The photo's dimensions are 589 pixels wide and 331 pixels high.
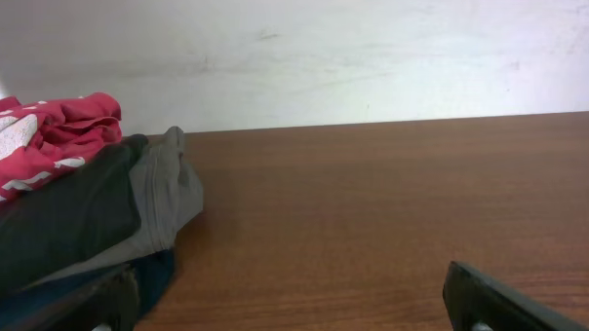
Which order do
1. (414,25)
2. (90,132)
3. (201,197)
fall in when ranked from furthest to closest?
(414,25), (201,197), (90,132)

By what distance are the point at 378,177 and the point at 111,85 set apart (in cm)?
51.1

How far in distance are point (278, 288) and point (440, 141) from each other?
15.58 inches

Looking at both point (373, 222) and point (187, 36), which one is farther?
point (187, 36)

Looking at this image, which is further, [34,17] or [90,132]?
[34,17]

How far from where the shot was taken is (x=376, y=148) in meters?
0.534

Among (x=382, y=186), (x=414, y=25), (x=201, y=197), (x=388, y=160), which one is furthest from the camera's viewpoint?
(x=414, y=25)

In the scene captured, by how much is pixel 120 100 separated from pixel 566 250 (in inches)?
27.81

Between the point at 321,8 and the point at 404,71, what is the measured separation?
0.617 ft

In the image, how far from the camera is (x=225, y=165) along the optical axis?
511mm

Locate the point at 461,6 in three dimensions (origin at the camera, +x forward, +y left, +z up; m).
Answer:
(0.529, -0.281, 0.268)

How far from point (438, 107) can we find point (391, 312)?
464 millimetres

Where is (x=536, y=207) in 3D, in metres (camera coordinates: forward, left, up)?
(0.380, -0.294, -0.052)

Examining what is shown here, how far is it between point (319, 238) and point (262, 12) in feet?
1.284

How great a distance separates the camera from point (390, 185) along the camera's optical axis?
438mm

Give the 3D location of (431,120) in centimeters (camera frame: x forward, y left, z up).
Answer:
(62.5, -27.1, 8.9)

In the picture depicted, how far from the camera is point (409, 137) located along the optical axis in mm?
561

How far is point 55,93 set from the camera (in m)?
0.596

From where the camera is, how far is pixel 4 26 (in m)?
0.539

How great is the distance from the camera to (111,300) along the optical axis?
0.082 metres

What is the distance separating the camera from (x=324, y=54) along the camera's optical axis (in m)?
0.565

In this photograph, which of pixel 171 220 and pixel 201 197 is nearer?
pixel 171 220

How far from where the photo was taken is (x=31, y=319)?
6.2 centimetres
